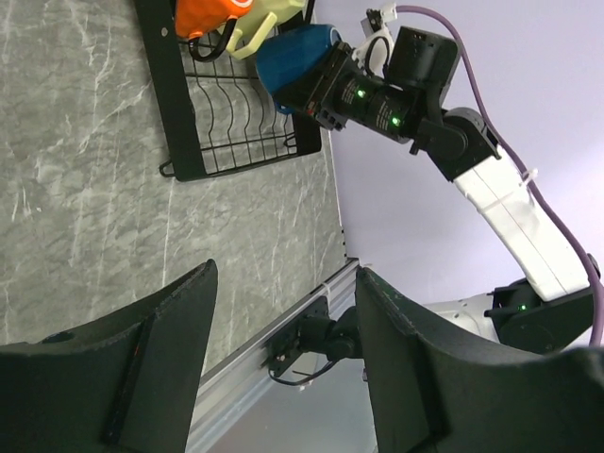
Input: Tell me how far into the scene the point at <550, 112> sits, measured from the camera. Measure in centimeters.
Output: 64.8 centimetres
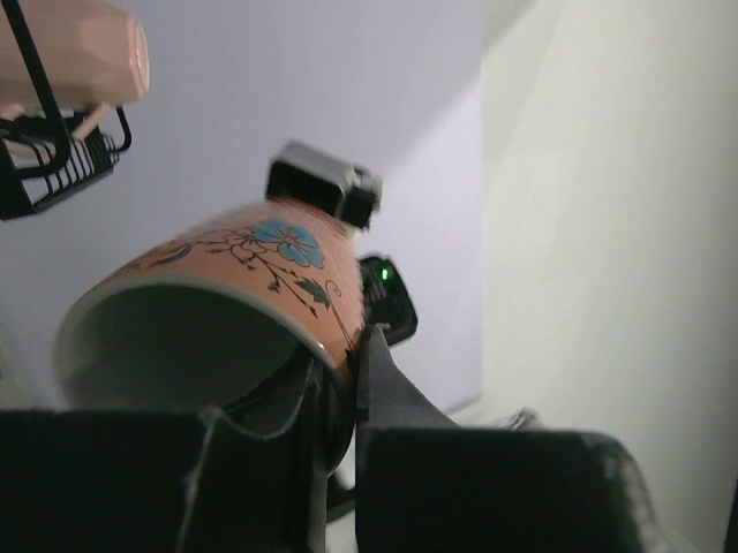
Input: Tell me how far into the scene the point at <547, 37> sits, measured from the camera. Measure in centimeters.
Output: 94.2 centimetres
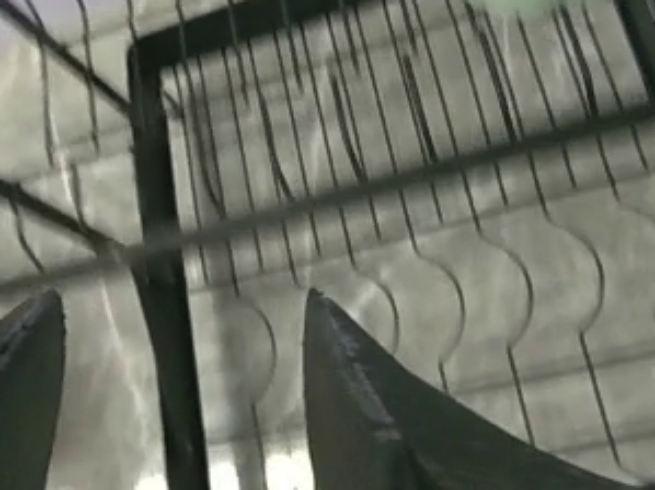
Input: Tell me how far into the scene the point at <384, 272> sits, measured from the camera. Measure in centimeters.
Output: 50.9 centimetres
